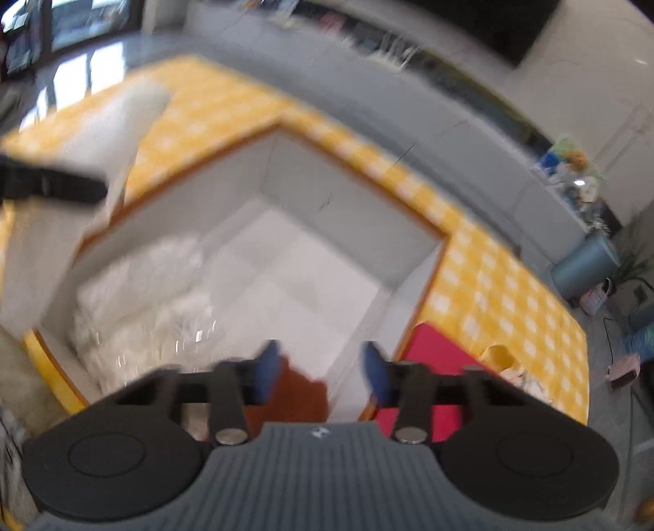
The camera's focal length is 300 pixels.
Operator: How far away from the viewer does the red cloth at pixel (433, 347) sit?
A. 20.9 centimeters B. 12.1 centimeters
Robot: A. 20.9 centimeters
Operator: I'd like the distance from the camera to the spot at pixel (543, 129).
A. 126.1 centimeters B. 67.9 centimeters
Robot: A. 126.1 centimeters
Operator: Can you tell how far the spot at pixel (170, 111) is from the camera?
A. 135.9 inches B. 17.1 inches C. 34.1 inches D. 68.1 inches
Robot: B. 17.1 inches
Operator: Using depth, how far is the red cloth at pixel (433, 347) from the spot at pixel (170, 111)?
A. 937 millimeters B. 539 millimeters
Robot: B. 539 millimeters
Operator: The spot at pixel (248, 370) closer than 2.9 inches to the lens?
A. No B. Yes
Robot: A. No
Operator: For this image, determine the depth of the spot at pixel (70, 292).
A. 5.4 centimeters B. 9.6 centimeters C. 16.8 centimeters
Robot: C. 16.8 centimeters
